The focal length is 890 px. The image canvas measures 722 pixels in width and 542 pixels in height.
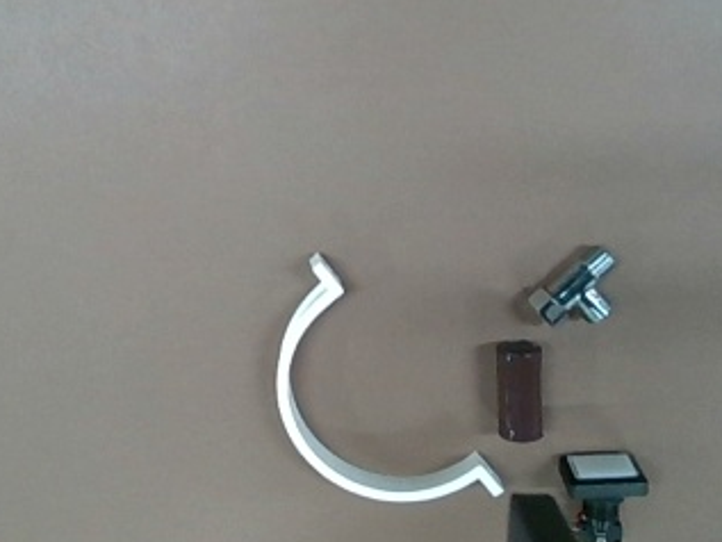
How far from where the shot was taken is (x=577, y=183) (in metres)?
0.580

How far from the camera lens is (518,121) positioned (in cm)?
57.0

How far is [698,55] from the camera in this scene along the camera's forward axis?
1.850 ft

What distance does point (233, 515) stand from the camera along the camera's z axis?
62.5 centimetres

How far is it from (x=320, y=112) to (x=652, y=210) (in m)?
0.225

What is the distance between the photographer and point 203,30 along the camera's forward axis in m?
0.552

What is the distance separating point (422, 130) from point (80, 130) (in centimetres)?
22.3

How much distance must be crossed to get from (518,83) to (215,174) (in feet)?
0.669

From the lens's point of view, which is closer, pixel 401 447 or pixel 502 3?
pixel 502 3

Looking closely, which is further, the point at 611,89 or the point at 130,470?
the point at 130,470

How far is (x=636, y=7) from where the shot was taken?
55.6cm

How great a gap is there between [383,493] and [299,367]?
0.100 metres

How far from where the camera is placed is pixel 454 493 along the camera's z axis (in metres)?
0.625

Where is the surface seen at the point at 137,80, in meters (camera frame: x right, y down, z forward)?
(-0.145, -0.123, 0.558)

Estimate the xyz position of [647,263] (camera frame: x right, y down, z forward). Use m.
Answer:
(0.187, -0.006, 0.593)

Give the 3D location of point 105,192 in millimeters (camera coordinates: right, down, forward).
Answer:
(-169, -52, 573)

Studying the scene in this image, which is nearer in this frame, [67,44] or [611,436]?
[67,44]

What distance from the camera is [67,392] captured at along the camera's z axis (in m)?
0.603

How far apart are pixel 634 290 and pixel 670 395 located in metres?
0.078

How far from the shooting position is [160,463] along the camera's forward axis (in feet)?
2.018

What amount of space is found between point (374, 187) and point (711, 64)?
0.227m
